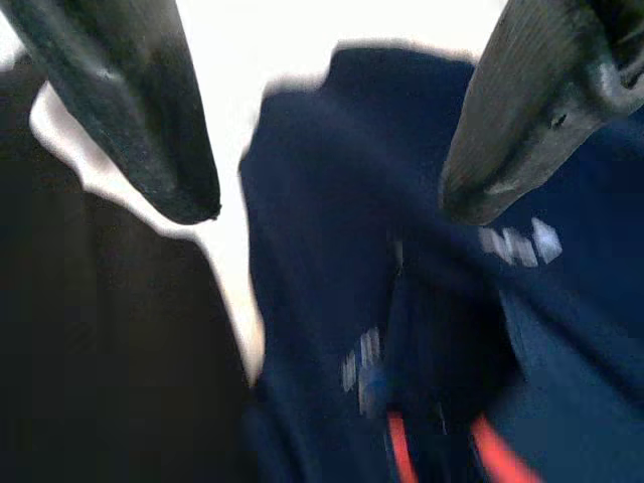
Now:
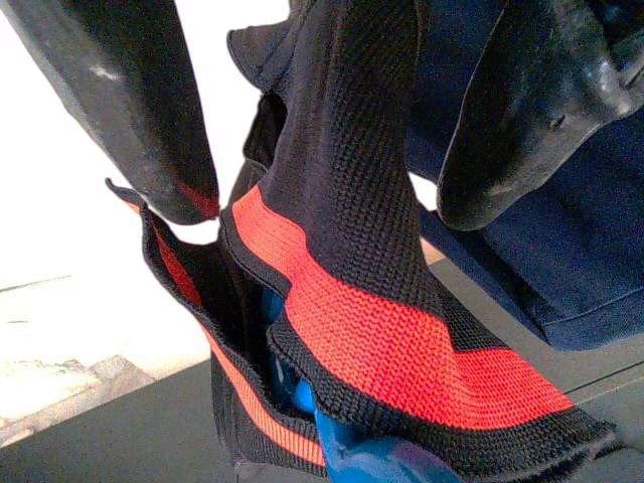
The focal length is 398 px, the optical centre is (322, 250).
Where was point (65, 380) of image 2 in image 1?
out of view
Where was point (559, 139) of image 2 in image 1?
on the gripper
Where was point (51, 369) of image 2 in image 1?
out of view
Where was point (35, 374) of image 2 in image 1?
out of view
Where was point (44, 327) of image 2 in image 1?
out of view
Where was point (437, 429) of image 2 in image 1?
out of view
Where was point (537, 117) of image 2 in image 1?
on the gripper
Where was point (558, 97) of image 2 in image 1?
on the gripper
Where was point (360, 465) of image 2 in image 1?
out of view
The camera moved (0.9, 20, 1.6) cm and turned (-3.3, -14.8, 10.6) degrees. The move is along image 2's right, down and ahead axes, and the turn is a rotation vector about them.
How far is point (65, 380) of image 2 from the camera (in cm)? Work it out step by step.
In image 1: out of view, so can't triangulate
Estimated depth ≈ 100.8 cm
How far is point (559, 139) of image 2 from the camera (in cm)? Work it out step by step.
In image 1: it moves with the camera, so can't triangulate
Estimated depth ≈ 6.5 cm
